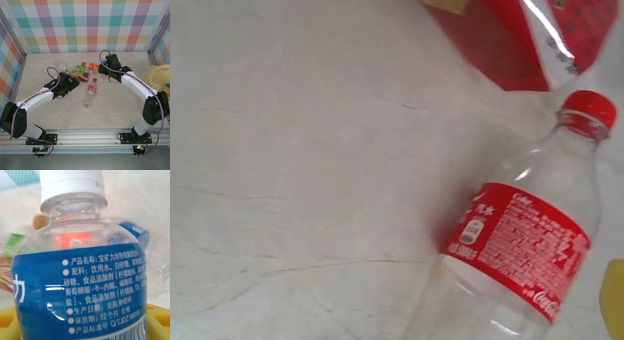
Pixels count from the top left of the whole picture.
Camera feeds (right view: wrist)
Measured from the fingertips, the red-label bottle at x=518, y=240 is 124 millimeters away.
